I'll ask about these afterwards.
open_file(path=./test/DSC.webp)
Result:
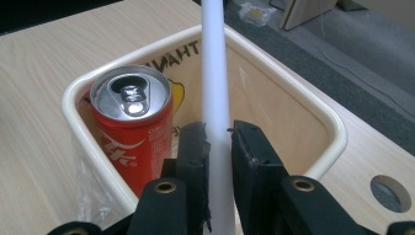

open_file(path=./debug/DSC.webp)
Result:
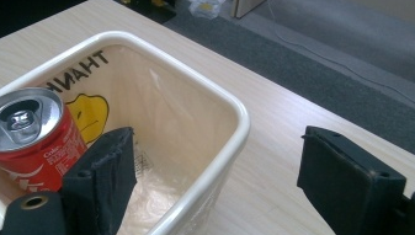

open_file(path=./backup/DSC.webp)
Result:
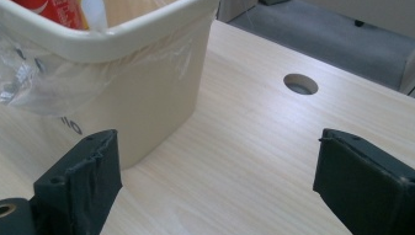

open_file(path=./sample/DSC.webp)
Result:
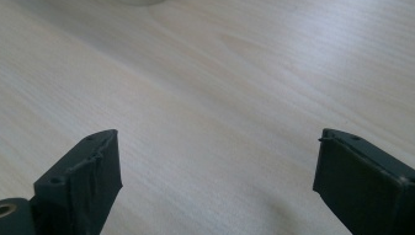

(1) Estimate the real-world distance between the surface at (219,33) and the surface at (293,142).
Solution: Roughly 9.6 cm.
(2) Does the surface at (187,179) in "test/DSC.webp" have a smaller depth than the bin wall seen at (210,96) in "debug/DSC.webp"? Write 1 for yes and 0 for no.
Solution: 1
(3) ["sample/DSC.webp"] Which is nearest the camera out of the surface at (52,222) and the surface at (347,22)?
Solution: The surface at (52,222).
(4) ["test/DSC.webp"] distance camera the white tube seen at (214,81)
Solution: Roughly 11.8 cm.
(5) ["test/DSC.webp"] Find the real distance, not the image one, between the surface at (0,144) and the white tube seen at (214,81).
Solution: Roughly 31.2 cm.
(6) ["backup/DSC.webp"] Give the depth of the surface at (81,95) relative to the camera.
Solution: Roughly 17.3 cm.
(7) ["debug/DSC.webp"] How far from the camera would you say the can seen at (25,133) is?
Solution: Roughly 15.8 cm.
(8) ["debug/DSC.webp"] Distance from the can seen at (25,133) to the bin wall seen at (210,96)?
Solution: Roughly 12.8 cm.
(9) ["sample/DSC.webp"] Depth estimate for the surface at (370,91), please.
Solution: Roughly 16.7 cm.
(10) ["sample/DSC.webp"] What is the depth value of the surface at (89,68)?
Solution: Roughly 16.8 cm.
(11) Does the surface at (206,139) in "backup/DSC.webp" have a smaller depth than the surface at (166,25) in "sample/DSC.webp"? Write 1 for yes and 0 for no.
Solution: 0
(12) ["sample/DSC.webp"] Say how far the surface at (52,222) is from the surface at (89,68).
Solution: Roughly 12.6 cm.
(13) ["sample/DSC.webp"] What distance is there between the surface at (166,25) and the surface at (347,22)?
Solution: Roughly 13.5 cm.
